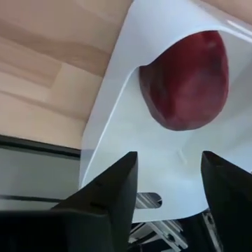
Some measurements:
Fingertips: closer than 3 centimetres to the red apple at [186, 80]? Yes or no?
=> No.
